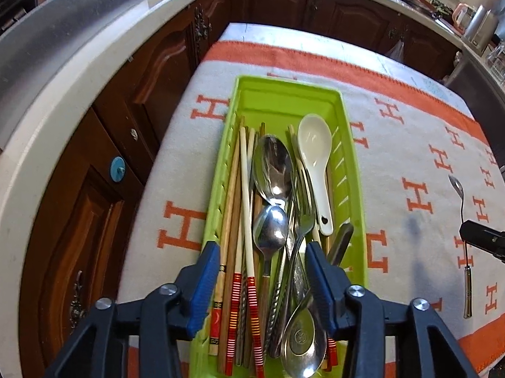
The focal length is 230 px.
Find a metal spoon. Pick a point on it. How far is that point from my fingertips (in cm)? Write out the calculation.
Where the fingertips would meet: pixel (259, 249), depth ~ 13.1 cm
Metal spoon: pixel (271, 160), depth ~ 20.0 cm
Ahead = object depth - fingertip depth = 20.0 - 13.1 = 6.9 cm
Right of the fingertips ~ 1.1 cm
Down from the fingertips ~ -6.2 cm
Straight-line distance = sqrt(ahead**2 + right**2 + down**2) = sqrt(6.9**2 + 1.1**2 + (-6.2)**2) = 9.3 cm
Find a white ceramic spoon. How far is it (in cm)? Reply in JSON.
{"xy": [314, 137], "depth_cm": 22.2}
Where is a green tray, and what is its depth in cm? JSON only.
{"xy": [273, 102], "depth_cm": 24.9}
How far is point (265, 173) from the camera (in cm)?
19.8
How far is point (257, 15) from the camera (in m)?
0.732
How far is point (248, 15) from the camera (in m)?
0.736
